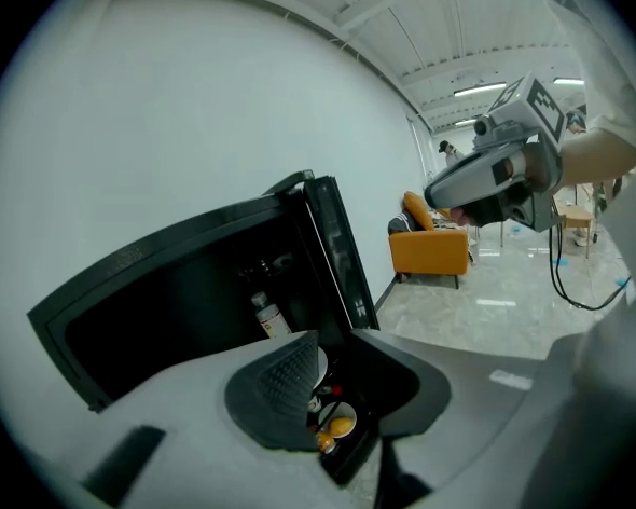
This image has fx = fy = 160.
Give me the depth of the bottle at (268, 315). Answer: 401 millimeters
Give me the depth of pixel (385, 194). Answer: 1419 millimeters
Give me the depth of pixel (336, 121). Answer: 937 millimeters
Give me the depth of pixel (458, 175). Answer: 103 millimeters
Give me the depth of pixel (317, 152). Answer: 829 millimeters
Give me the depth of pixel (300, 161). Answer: 754 millimeters
